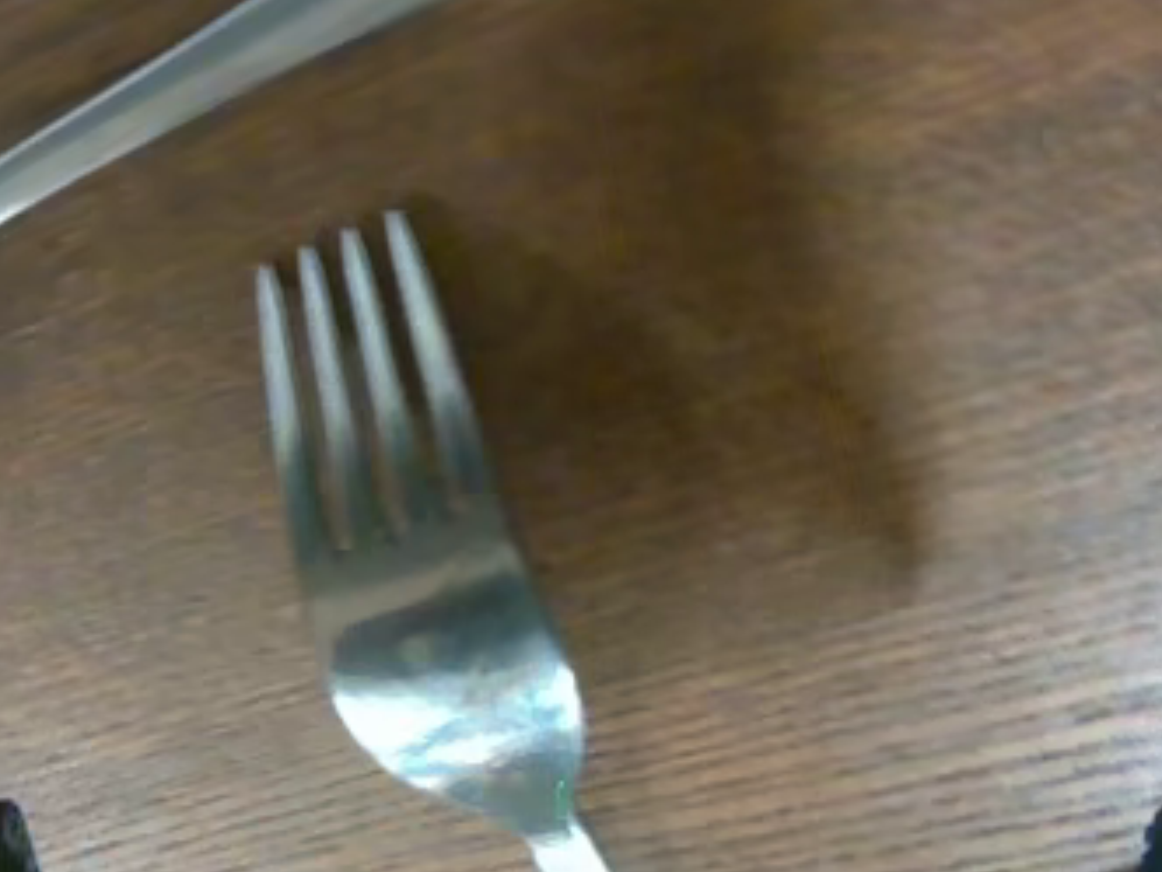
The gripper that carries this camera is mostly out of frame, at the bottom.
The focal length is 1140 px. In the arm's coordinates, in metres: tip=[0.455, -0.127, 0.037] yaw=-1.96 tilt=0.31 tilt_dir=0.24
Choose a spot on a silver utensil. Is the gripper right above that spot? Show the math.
Silver utensil: at (449, 674)
Where the gripper would land: (650, 684)
Gap right in the picture: about -0.019 m
Gap up in the picture: about 0.007 m
Picture right, in the arm's axes = (cos(yaw), sin(yaw)) = (cos(-1.96), sin(-1.96)) = (-0.379, -0.925)
Picture up, in the arm's axes = (-sin(yaw), cos(yaw)) = (0.925, -0.379)
Move = gap right * picture right + gap up * picture up = -0.019 * (-0.379, -0.925) + 0.007 * (0.925, -0.379) = (0.014, 0.015) m
Target = tip + move = (0.455, -0.127) + (0.014, 0.015) = (0.469, -0.112) m
Length of the move = sqrt(0.014^2 + 0.015^2) = 0.021 m
Lined up (within 0.02 m)? 0.021 >= 0.02, so no
